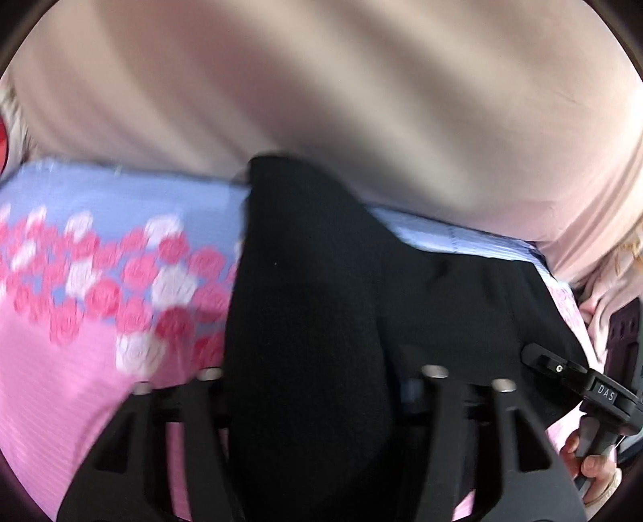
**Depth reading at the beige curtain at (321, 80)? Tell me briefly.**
Around 13.9cm.

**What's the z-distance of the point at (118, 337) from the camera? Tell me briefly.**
Close to 11.5cm.

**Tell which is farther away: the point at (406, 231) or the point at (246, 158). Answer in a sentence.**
The point at (406, 231) lies farther out.

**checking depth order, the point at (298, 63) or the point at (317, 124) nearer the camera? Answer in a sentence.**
The nearer one is the point at (298, 63).

